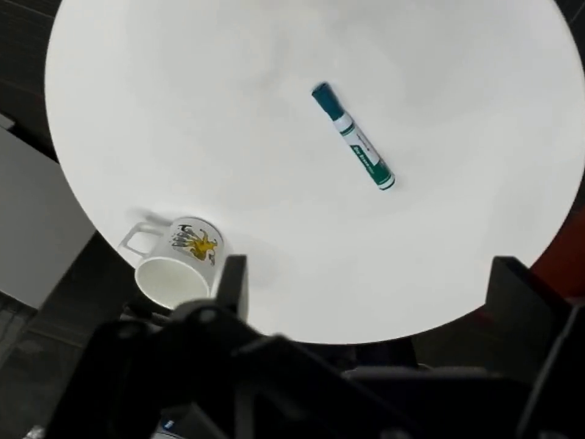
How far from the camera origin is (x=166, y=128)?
1.654 feet

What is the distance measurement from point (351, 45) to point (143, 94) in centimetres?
22.7

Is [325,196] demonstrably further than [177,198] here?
No

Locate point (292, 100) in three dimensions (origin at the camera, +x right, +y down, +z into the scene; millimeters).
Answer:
(0, -122, 460)

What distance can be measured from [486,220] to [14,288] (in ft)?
3.61

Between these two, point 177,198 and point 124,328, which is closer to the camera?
point 124,328

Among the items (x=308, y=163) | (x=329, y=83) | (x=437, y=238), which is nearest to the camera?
(x=329, y=83)

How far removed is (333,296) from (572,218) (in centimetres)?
108.9

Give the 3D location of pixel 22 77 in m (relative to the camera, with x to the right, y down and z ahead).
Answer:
(-0.818, -0.432, 1.342)

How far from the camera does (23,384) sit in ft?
8.23

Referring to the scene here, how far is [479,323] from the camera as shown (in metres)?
1.75

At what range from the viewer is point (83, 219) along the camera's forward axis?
4.466 feet

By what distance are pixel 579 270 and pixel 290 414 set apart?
1.71 meters

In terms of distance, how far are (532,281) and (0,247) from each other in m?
1.29

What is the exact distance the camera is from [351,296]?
0.63 meters

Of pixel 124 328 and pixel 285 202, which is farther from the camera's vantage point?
pixel 285 202

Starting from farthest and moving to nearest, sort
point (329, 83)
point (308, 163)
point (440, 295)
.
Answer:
point (440, 295)
point (308, 163)
point (329, 83)

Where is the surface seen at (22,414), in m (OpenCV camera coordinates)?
(-1.698, 1.228, 2.779)

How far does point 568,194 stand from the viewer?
483 millimetres

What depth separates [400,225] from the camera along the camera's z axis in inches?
21.28

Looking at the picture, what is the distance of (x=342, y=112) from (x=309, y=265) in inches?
9.08

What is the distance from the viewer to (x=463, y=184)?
49.3 cm

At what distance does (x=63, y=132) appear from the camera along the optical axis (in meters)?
0.53
